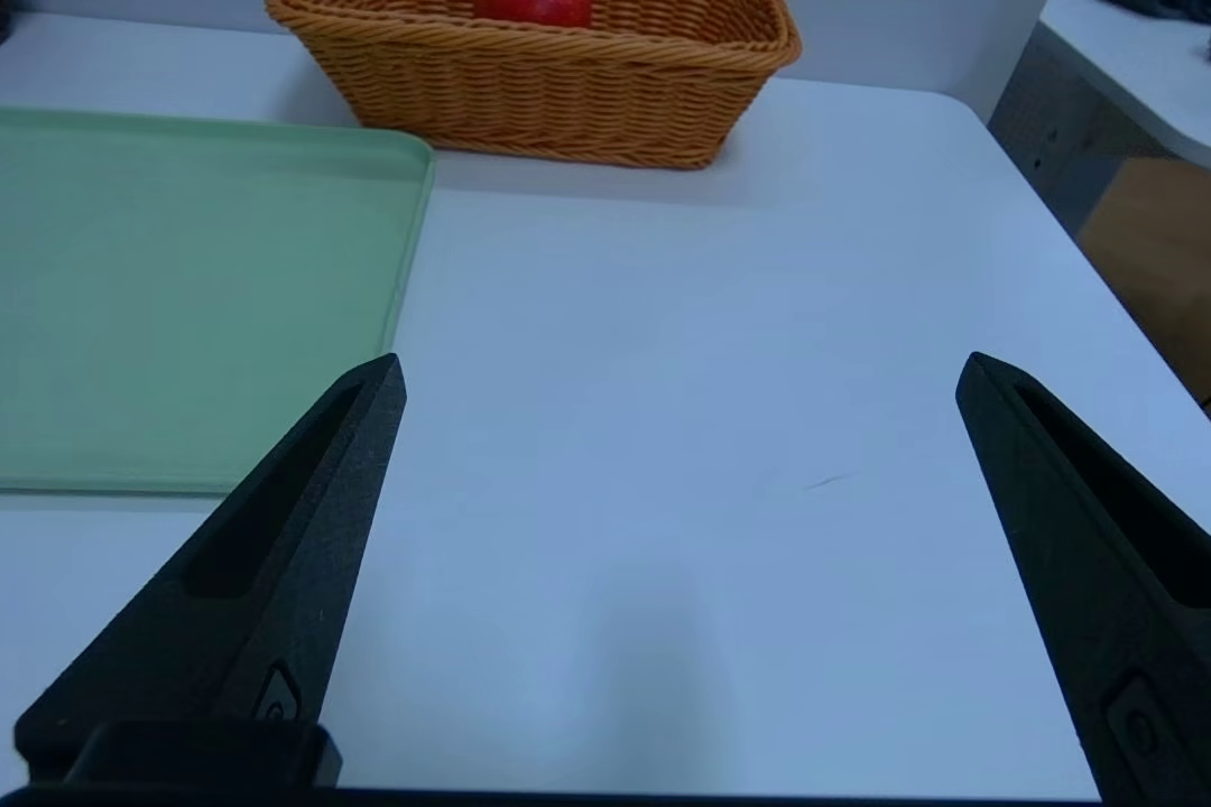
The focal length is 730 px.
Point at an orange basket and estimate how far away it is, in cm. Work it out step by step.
Position in the image: (627, 91)
Edges: (334, 84), (763, 84)
Size in pixels = 763 - 334 = 429 px
Actual size ≈ 24.4 cm
Distance = focal length · actual size / size in pixels = 730 · 24.4 / 429 = 41.5 cm
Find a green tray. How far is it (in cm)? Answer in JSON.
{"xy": [154, 261], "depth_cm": 35.6}
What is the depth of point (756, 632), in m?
0.26
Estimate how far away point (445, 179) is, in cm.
43.4
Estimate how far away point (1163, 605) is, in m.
0.07
